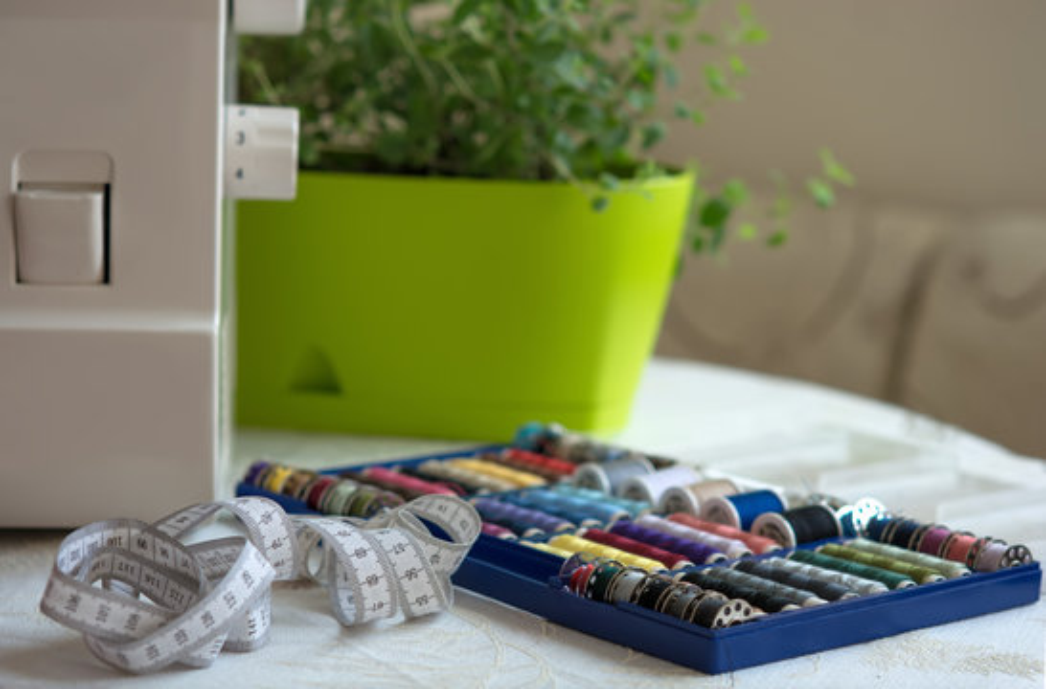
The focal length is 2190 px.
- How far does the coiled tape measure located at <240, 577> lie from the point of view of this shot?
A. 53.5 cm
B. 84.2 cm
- B
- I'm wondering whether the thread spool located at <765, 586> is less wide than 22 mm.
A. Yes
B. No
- A
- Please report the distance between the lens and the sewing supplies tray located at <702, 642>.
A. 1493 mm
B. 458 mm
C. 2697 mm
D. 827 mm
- D
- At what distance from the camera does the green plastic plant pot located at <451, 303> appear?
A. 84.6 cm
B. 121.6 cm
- B
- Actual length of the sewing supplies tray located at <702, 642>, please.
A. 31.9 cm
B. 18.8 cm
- A
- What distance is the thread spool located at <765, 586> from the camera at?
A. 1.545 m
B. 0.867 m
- B
